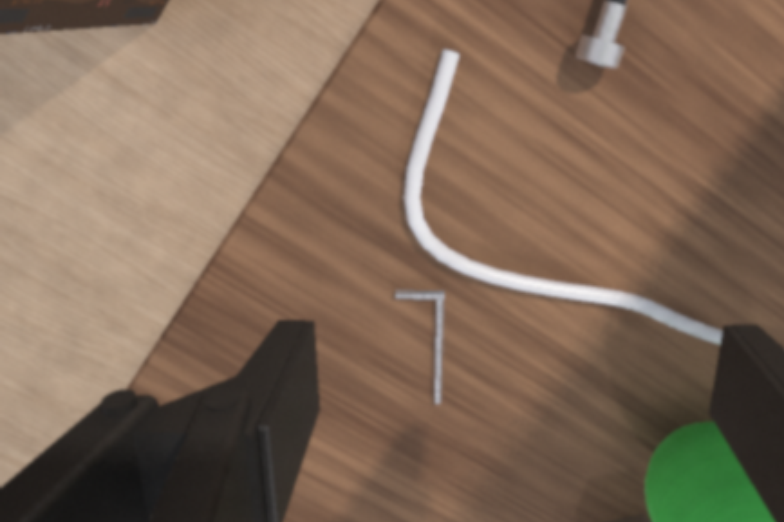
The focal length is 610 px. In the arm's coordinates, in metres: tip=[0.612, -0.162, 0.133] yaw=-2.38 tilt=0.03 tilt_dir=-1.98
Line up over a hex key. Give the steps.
Hex key: pixel (436, 338)
Where the gripper would land: (480, 195)
Offset right in the picture ≈ -0.016 m
Offset up in the picture ≈ -0.059 m
Picture right, in the arm's axes = (cos(yaw), sin(yaw)) = (cos(-2.38), sin(-2.38)) = (-0.724, -0.690)
Picture up, in the arm's axes = (-sin(yaw), cos(yaw)) = (0.690, -0.724)
Move = offset right × picture right + offset up × picture up = -0.016 × (-0.724, -0.690) + (-0.059) × (0.690, -0.724) = (-0.029, 0.054) m
Goal = tip + move = (0.612, -0.162) + (-0.029, 0.054) = (0.583, -0.108) m
Length of the move = √((-0.029)² + 0.054²) = 0.061 m
Lined up before the move (within 0.02 m)? 0.061 ≥ 0.02, so no
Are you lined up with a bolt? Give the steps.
Bolt: pixel (611, 13)
Where the gripper would land: (480, 195)
Offset right in the picture ≈ 0.042 m
Offset up in the picture ≈ 0.067 m
Picture right, in the arm's axes = (cos(yaw), sin(yaw)) = (cos(-2.38), sin(-2.38)) = (-0.724, -0.690)
Picture up, in the arm's axes = (-sin(yaw), cos(yaw)) = (0.690, -0.724)
Move = offset right × picture right + offset up × picture up = 0.042 × (-0.724, -0.690) + 0.067 × (0.690, -0.724) = (0.016, -0.077) m
Goal = tip + move = (0.612, -0.162) + (0.016, -0.077) = (0.628, -0.239) m
Length of the move = √(0.016² + (-0.077)²) = 0.079 m
Lined up (within 0.02 m)? 0.079 ≥ 0.02, so no
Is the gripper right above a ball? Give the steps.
Ball: pixel (705, 492)
Where the gripper would land: (480, 195)
Offset right in the picture ≈ 0.082 m
Offset up in the picture ≈ -0.098 m
Picture right, in the arm's axes = (cos(yaw), sin(yaw)) = (cos(-2.38), sin(-2.38)) = (-0.724, -0.690)
Picture up, in the arm's axes = (-sin(yaw), cos(yaw)) = (0.690, -0.724)
Move = offset right × picture right + offset up × picture up = 0.082 × (-0.724, -0.690) + (-0.098) × (0.690, -0.724) = (-0.127, 0.014) m
Goal = tip + move = (0.612, -0.162) + (-0.127, 0.014) = (0.485, -0.148) m
Length of the move = √((-0.127)² + 0.014²) = 0.128 m
Lined up (within 0.02 m)? 0.128 ≥ 0.02, so no
